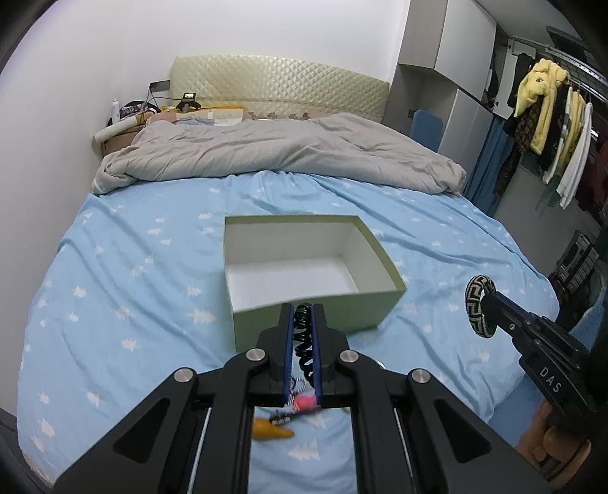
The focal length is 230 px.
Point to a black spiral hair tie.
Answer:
[304,341]

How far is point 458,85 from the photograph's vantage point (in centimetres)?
120.8

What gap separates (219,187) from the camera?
623 mm

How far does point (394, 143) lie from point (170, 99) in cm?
152.9

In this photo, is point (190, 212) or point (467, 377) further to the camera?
point (190, 212)

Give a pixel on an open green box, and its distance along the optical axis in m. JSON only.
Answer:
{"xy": [355, 311], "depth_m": 0.304}

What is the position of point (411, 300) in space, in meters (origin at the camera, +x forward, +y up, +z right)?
(0.418, -0.099, 0.217)

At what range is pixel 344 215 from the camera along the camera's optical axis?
16.14 inches

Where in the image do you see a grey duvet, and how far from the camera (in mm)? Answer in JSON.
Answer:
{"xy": [281, 151], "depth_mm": 719}

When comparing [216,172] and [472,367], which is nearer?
[472,367]

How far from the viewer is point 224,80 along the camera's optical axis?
4.125 ft

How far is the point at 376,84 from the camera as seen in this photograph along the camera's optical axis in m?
1.522

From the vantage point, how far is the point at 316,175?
2.524 ft

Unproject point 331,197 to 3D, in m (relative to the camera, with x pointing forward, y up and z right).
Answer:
(0.667, 0.156, 0.088)

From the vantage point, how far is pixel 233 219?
352 millimetres

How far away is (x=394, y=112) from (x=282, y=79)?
103.7cm

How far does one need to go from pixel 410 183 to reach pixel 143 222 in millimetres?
947

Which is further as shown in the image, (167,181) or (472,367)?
(167,181)

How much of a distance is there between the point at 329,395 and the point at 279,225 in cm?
33.9

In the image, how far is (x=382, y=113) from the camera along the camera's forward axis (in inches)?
67.20
